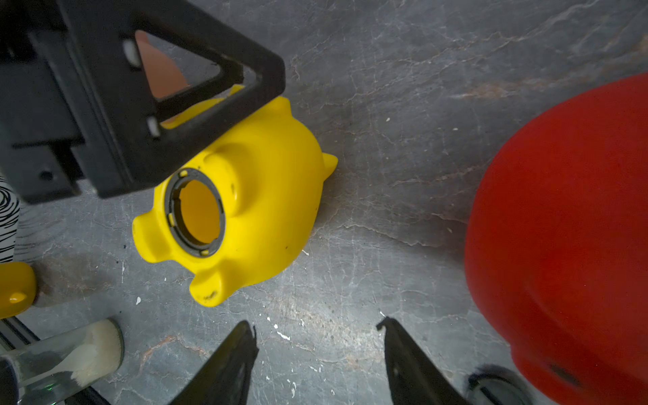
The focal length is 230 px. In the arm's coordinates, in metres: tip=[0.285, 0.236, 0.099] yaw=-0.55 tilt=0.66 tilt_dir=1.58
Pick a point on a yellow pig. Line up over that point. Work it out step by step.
Yellow pig: pixel (245, 196)
Going straight down, the gripper lands at: (362, 280)
Error right in the image: about -0.031 m
Error up in the image: about 0.053 m
Image right, in the arm's axes = (cos(yaw), sin(yaw)) = (cos(-0.55), sin(-0.55)) = (0.853, -0.523)
Image up, in the arm's axes = (-sin(yaw), cos(yaw)) = (0.523, 0.853)
Move = error right * image right + error up * image up = -0.031 * (0.853, -0.523) + 0.053 * (0.523, 0.853) = (0.001, 0.061) m
Target = tip + move = (0.285, 0.236) + (0.001, 0.061) = (0.286, 0.297) m
Distance to move = sqrt(0.001^2 + 0.061^2) = 0.061 m
Lined up already (within 0.02 m)? 0.061 >= 0.02, so no
